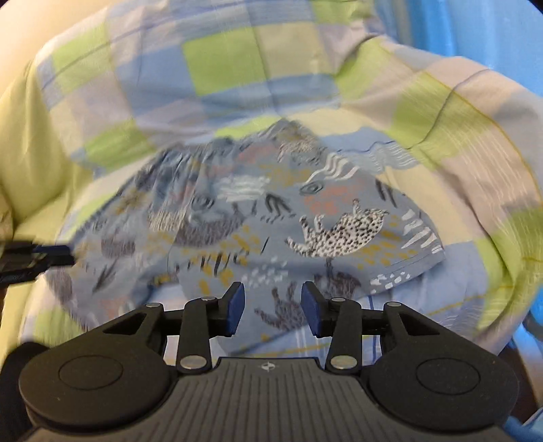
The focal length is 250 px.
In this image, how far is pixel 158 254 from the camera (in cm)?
30.3

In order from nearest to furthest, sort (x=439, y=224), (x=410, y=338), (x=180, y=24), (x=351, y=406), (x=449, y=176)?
1. (x=351, y=406)
2. (x=410, y=338)
3. (x=439, y=224)
4. (x=449, y=176)
5. (x=180, y=24)

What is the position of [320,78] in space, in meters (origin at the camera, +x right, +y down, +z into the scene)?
(0.133, -0.380, 0.553)

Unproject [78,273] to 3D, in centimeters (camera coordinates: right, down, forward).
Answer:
(-30.6, 7.2, 32.1)

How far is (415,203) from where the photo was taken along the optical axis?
258mm

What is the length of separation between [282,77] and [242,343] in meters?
0.58

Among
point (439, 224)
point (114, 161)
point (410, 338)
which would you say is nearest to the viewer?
point (410, 338)

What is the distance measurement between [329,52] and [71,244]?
717 millimetres

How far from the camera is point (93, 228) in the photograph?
0.39 m

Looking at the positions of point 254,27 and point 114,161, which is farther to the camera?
point 114,161

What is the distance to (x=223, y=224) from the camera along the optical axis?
1.042 ft

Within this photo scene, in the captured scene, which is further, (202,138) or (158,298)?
(202,138)

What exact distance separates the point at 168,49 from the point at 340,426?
2.121 ft

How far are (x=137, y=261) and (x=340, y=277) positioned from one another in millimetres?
255

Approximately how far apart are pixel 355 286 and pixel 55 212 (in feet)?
2.70

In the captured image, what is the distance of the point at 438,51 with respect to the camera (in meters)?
0.40

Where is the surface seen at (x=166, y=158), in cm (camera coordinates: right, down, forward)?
(-21.5, -14.8, 49.4)

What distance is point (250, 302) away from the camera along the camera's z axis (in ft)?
0.80

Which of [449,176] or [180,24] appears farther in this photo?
[180,24]

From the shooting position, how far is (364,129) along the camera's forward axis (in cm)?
42.8

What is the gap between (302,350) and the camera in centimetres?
21.3

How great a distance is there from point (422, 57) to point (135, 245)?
55.5cm

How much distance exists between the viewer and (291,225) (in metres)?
0.29
